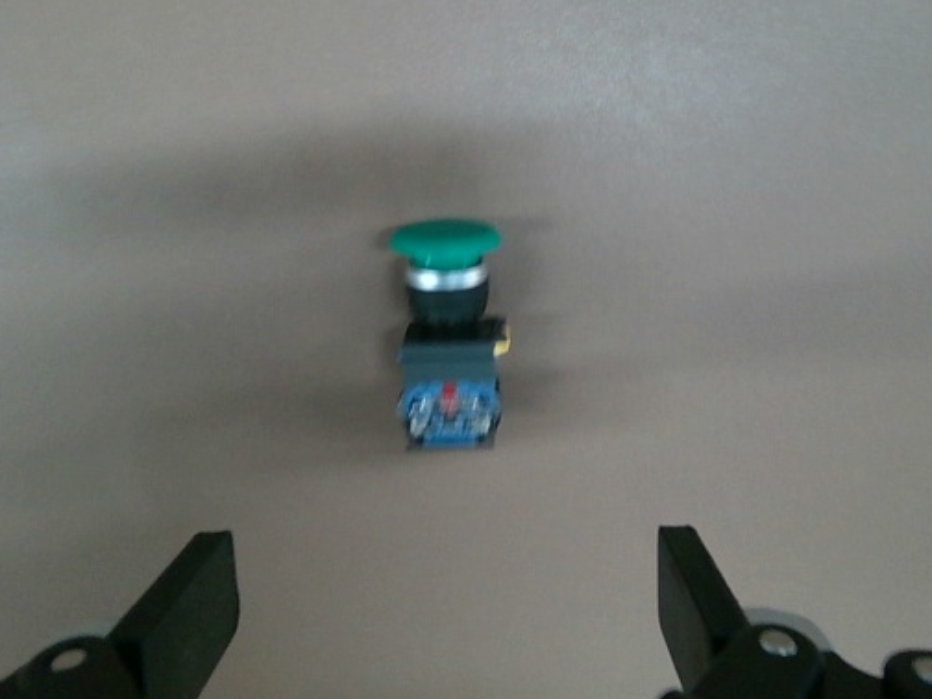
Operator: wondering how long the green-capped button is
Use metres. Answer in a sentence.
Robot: Physically, the green-capped button is about 0.038 m in length.
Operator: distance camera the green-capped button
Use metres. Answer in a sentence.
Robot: The scene depth at the green-capped button is 0.246 m.
